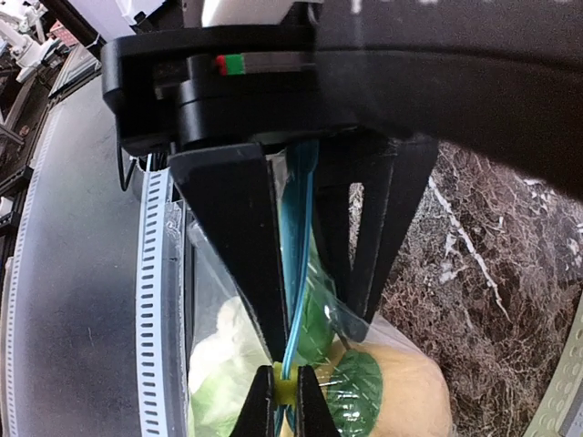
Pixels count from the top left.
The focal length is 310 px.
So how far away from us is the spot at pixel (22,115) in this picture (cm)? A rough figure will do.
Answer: 264 centimeters
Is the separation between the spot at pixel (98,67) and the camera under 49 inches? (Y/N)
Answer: Y
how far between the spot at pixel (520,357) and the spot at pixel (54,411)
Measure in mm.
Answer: 565 millimeters
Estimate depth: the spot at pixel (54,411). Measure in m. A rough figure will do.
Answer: 0.31 meters
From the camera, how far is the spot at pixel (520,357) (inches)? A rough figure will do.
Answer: 7 inches
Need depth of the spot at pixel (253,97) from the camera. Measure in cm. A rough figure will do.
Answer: 6 centimeters
